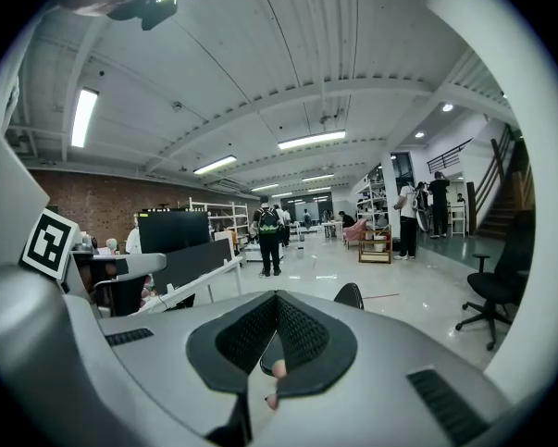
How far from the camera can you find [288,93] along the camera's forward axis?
57.27 inches

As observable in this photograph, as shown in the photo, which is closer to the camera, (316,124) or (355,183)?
(316,124)

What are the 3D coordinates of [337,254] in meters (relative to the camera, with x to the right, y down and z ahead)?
(1.582, 0.857, 3.586)

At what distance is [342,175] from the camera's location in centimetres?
474.0

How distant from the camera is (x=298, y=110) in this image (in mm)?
1924

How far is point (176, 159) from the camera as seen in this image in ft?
9.081

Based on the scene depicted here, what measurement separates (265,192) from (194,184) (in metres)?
2.571

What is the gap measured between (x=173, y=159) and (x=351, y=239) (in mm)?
5241

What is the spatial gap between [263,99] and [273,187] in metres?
3.696

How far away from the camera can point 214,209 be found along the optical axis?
4.523m

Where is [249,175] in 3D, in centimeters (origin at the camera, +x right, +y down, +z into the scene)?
(-105.2, -171.5, 473.8)

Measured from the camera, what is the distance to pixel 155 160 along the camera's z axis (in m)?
2.423

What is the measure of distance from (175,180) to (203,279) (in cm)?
384.9

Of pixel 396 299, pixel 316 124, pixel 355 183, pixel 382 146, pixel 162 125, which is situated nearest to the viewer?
pixel 396 299

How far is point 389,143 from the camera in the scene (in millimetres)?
2661

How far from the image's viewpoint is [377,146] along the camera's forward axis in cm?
287.7

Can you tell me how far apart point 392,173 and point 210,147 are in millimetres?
4628

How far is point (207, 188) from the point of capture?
4.560 metres

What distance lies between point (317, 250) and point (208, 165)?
3882mm

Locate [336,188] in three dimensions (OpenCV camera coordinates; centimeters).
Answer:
(218.9, -133.7, 501.2)

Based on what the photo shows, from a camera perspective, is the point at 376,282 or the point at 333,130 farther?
the point at 333,130

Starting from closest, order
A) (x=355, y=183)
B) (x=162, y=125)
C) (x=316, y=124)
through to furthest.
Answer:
1. (x=162, y=125)
2. (x=316, y=124)
3. (x=355, y=183)

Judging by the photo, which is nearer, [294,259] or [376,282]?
[376,282]
